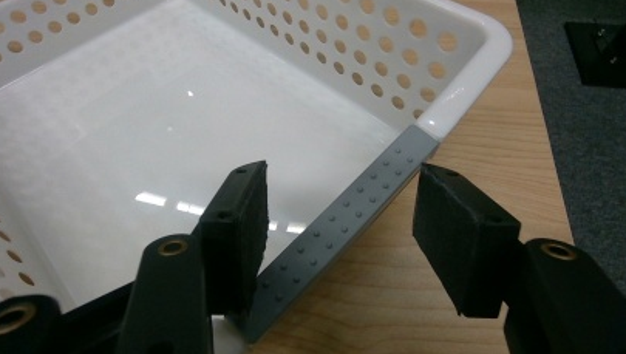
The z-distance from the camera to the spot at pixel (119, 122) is 22.3 cm.
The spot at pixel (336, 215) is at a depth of 8.6 cm.
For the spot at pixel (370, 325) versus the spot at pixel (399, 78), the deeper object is the spot at pixel (399, 78).
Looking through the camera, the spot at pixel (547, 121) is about 100.8 cm away.
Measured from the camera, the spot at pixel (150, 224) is 18.6 cm away.
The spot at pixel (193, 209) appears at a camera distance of 19.0 cm.
